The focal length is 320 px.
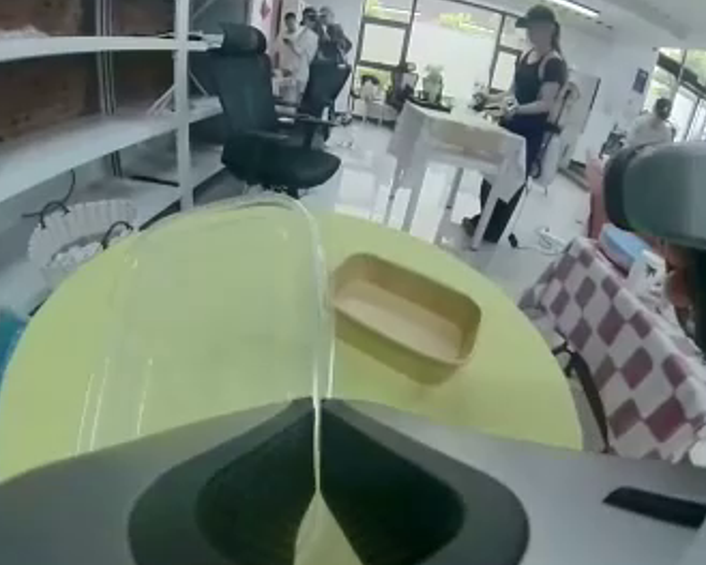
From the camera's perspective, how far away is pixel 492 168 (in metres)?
1.839

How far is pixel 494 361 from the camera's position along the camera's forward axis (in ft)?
1.201

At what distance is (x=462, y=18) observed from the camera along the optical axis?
4.470m

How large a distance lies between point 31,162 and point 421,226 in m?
2.428

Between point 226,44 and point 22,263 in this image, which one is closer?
point 22,263

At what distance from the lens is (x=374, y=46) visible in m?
4.882

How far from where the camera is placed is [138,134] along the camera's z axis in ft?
4.104

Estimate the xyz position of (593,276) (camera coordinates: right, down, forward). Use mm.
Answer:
(681, -4, 832)

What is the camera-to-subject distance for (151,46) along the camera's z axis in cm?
109.0

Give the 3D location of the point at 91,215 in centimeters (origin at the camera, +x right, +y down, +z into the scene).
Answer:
(-103.5, -24.6, 102.6)

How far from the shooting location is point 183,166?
172.3 cm

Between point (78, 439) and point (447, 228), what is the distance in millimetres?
2638

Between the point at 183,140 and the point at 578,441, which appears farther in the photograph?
the point at 183,140

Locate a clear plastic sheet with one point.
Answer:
(215, 297)

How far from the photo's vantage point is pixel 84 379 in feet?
0.768

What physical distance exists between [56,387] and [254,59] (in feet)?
6.263

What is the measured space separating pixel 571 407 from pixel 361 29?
6.291 m

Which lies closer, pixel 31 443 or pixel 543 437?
pixel 31 443
